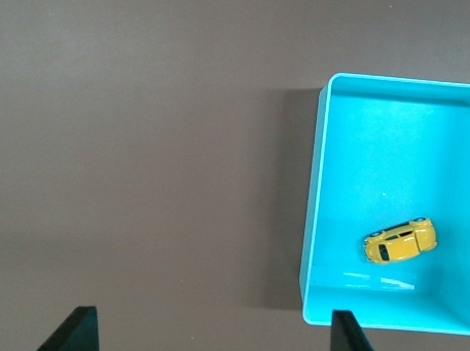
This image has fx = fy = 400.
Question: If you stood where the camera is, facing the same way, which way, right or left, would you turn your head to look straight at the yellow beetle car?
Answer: right

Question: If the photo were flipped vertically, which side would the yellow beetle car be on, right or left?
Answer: right

